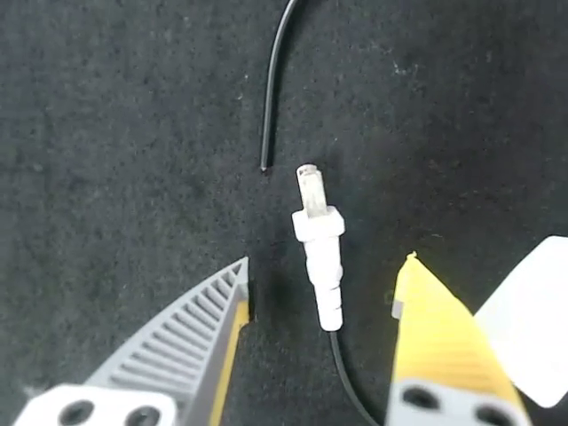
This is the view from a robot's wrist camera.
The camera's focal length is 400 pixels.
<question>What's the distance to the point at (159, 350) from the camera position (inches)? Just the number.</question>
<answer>3.5</answer>
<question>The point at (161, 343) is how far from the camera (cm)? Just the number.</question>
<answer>9.0</answer>
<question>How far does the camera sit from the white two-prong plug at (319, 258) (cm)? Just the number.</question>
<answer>12.8</answer>
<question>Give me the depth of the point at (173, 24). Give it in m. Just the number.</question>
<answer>0.134</answer>
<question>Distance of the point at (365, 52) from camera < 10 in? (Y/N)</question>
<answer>Y</answer>
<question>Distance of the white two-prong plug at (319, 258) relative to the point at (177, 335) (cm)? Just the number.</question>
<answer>5.2</answer>
